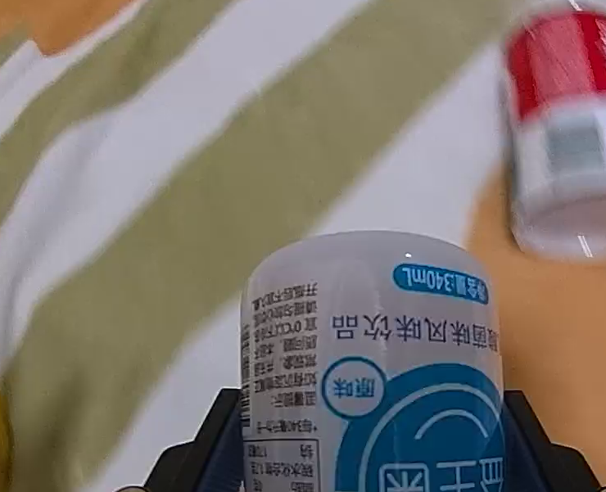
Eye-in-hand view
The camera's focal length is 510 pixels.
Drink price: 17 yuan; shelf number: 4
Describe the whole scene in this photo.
A white plastic drink container with blue printing and Chinese text appears upside down at the bottom, between two dark gripper jaws. Behind it is a fabric surface with olive green, white and orange stripes. A blurry red and white container is at the upper right.
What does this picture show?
It shows a gripper around an upside-down white and blue drink container over striped fabric, with a red and white container nearby.
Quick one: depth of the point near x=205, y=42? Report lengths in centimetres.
26.7
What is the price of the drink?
The drink costs 17 yuan.
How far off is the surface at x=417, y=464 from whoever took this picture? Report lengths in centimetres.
8.6
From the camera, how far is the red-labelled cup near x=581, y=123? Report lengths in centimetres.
15.0
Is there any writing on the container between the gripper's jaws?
Yes, it has Chinese text printed on it.
